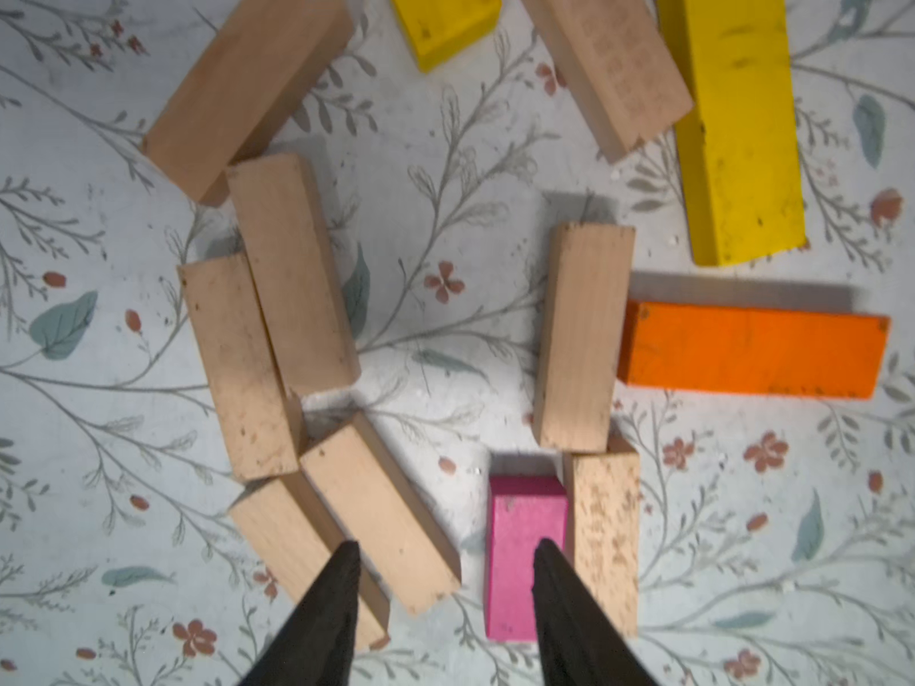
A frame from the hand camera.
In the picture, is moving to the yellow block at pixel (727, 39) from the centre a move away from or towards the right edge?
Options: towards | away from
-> towards
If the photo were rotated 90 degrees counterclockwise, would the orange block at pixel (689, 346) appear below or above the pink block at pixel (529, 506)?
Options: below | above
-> above
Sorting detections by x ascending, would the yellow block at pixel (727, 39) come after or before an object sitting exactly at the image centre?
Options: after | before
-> after
